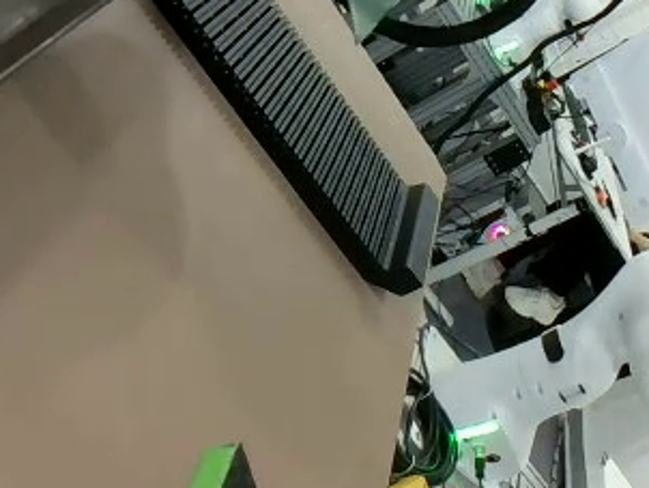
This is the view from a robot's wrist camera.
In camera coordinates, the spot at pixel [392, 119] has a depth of 102.3 centimetres.
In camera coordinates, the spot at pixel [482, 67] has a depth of 239.6 centimetres.
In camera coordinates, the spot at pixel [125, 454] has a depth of 44.8 centimetres.
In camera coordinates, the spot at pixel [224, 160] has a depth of 67.0 centimetres.
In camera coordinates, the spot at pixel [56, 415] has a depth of 41.8 centimetres.
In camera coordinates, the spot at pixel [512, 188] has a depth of 287.9 centimetres.
